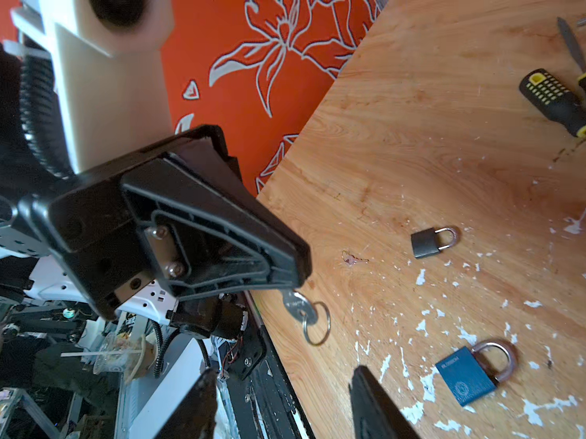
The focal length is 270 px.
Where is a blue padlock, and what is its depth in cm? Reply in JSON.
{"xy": [466, 378], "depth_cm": 24.5}
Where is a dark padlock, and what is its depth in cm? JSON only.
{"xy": [424, 242], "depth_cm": 32.7}
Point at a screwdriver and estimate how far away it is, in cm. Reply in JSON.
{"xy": [540, 87], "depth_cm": 29.2}
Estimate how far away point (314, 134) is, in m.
0.65
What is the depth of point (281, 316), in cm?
46.7
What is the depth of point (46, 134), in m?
0.11
